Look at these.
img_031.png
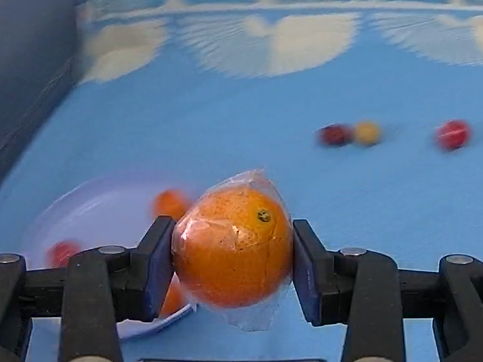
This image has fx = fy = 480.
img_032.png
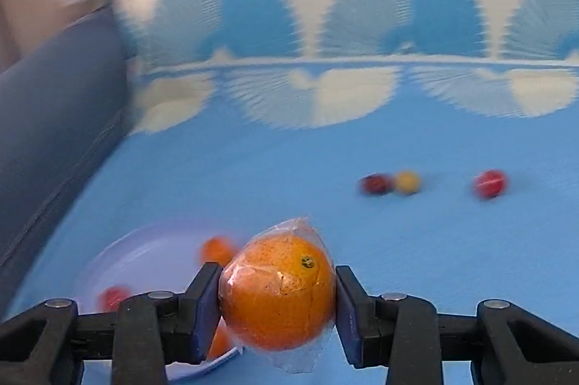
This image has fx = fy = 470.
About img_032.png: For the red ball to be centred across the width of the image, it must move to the left.
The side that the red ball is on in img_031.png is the right.
